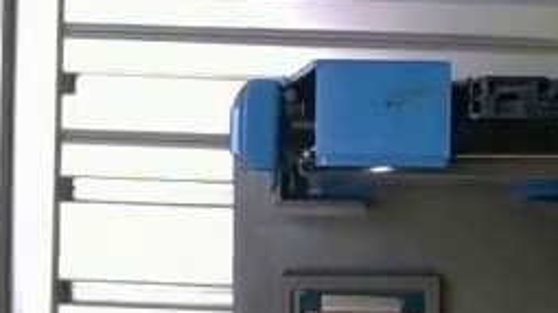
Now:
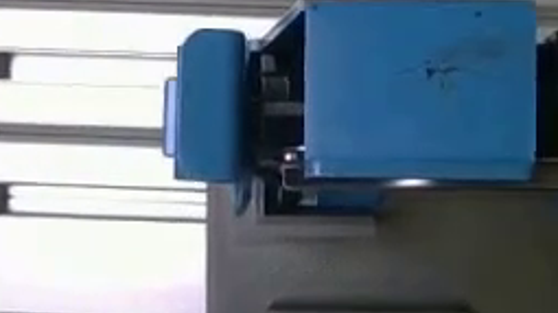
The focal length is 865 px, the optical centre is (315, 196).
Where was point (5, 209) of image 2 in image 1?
[71, 197]
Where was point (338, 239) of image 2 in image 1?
[336, 220]
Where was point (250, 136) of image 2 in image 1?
[284, 142]
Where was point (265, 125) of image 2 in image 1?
[291, 135]
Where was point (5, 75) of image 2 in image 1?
[72, 89]
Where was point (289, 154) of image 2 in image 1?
[306, 152]
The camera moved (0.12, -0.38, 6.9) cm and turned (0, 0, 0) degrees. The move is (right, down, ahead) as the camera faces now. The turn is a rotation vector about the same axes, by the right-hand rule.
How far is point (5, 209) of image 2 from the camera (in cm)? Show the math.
Match in image 1: (71, 197)
Lens distortion: small
With the camera's turn undone = (71, 197) rotated by (0, 0, 0) degrees = (71, 197)
Parallax in x = 71 − 5 = 66 px
Pixels from centre = 71 − 315 = -244 px
Depth = (focal length × move right − pixels from centre × move ahead) ÷ parallax = (865 × 0.12 − (-244) × 6.9) ÷ 66 = (103.8 − (-1683.6)) ÷ 66 = 1787.4 ÷ 66 = 27.1 cm
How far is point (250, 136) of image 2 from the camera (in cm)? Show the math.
Match in image 1: (284, 142)
Lens distortion: small
With the camera's turn undone = (284, 142) rotated by (0, 0, 0) degrees = (284, 142)
Parallax in x = 284 − 250 = 34 px
Pixels from centre = 284 − 315 = -31 px
Depth = (focal length × move right − pixels from centre × move ahead) ÷ parallax = (865 × 0.12 − (-31) × 6.9) ÷ 34 = (103.8 − (-213.9)) ÷ 34 = 317.7 ÷ 34 = 9.3 cm
